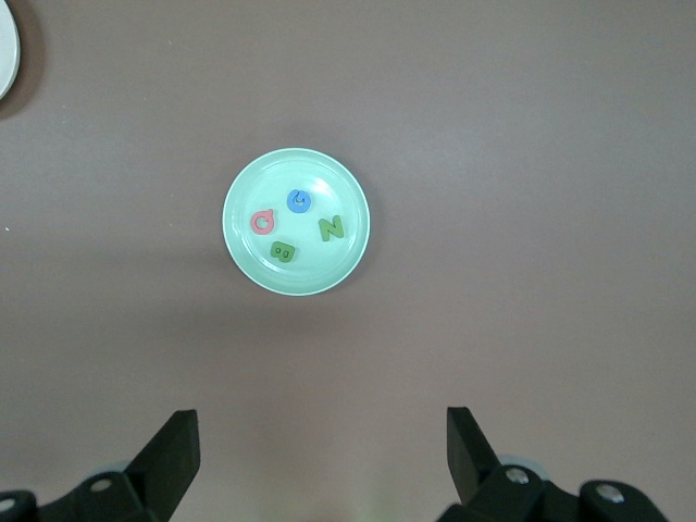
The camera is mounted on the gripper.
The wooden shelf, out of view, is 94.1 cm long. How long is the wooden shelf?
94.1 cm
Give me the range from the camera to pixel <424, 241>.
591 millimetres from the camera.
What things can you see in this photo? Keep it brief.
A mint green plate, four toy letters, part of a white round object, and two black gripper fingers on a grey surface.
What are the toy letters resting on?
The round mint green plate.
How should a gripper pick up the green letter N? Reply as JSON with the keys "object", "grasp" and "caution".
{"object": "green letter N", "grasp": "pinch it gently by its outer sides from above", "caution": "avoid pushing down on the plate or knocking the other letters"}
